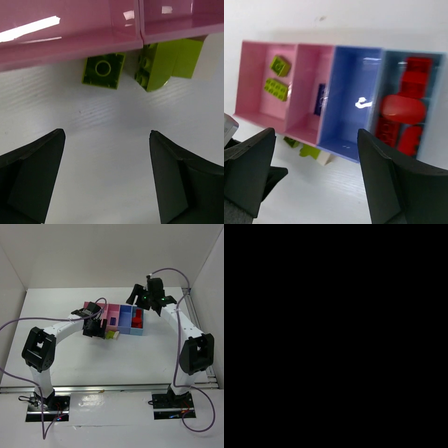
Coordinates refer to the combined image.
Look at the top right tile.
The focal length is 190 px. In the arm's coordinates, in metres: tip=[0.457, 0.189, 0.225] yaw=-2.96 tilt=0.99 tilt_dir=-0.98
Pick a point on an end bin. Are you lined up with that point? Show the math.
End bin: pixel (378, 91)
Spot straight below the gripper: (369, 122)
Gap right in the image ≈ 0.014 m
Gap up in the image ≈ 0.044 m
Image right, in the arm's axes = (cos(yaw), sin(yaw)) = (cos(-2.96), sin(-2.96)) = (-0.984, -0.181)
Image up, in the arm's axes = (-sin(yaw), cos(yaw)) = (0.181, -0.984)
Move = gap right · image right + gap up · image up = 0.014 · (-0.984, -0.181) + 0.044 · (0.181, -0.984) = (-0.006, -0.046) m
Goal = tip + move = (0.457, 0.189) + (-0.006, -0.046) = (0.451, 0.143) m
Length of the move = √((-0.006)² + (-0.046)²) = 0.046 m
Lined up (within 0.02 m)? 0.046 ≥ 0.02, so no
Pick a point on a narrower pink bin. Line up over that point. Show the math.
Narrower pink bin: pixel (306, 124)
Spot straight below the gripper: (369, 122)
Gap right in the image ≈ -0.153 m
Gap up in the image ≈ -0.014 m
Image right, in the arm's axes = (cos(yaw), sin(yaw)) = (cos(-2.96), sin(-2.96)) = (-0.984, -0.181)
Image up, in the arm's axes = (-sin(yaw), cos(yaw)) = (0.181, -0.984)
Move = gap right · image right + gap up · image up = -0.153 · (-0.984, -0.181) + (-0.014) · (0.181, -0.984) = (0.148, 0.041) m
Goal = tip + move = (0.457, 0.189) + (0.148, 0.041) = (0.605, 0.230) m
Length of the move = √(0.148² + 0.041²) = 0.154 m
Lined up before moving (within 0.02 m)? 0.154 ≥ 0.02, so no
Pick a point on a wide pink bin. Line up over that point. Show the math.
Wide pink bin: pixel (252, 91)
Spot straight below the gripper: (369, 122)
Gap right in the image ≈ -0.291 m
Gap up in the image ≈ 0.062 m
Image right, in the arm's axes = (cos(yaw), sin(yaw)) = (cos(-2.96), sin(-2.96)) = (-0.984, -0.181)
Image up, in the arm's axes = (-sin(yaw), cos(yaw)) = (0.181, -0.984)
Move = gap right · image right + gap up · image up = -0.291 · (-0.984, -0.181) + 0.062 · (0.181, -0.984) = (0.298, -0.008) m
Goal = tip + move = (0.457, 0.189) + (0.298, -0.008) = (0.755, 0.181) m
Length of the move = √(0.298² + (-0.008)²) = 0.298 m
Lined up before moving (within 0.02 m)? 0.298 ≥ 0.02, so no
